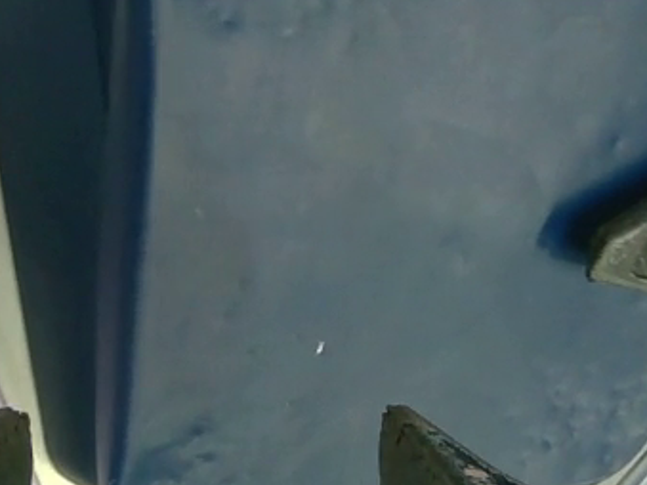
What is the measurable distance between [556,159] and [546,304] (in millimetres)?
42

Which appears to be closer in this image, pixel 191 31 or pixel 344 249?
pixel 191 31

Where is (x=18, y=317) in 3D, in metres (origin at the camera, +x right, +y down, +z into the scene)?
(-0.086, 0.021, 0.223)

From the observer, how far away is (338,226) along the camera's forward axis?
0.573 feet

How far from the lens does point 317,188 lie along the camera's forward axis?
16.7 cm

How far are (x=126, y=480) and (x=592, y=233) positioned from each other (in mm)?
133

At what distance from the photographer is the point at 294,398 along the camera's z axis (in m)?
0.188

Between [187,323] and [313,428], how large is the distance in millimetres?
50

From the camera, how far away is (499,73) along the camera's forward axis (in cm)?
18.2

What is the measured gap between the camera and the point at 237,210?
15.8 centimetres

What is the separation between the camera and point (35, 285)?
8.23 inches

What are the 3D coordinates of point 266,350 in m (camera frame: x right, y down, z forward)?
(-0.013, 0.023, 0.177)

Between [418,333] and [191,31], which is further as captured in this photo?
[418,333]

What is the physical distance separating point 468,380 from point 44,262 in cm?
11.4

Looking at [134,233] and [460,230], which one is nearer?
[134,233]

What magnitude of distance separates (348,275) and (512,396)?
0.258 ft

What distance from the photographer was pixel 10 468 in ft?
0.400

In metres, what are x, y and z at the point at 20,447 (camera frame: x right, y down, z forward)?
(-0.050, 0.033, 0.128)

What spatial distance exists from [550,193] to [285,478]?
94 millimetres

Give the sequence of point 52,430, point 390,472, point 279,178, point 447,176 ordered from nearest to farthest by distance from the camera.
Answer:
1. point 390,472
2. point 279,178
3. point 447,176
4. point 52,430

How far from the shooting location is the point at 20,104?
0.192 metres

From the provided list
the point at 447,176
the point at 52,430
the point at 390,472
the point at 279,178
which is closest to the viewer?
the point at 390,472

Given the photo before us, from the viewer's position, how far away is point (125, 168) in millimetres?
144
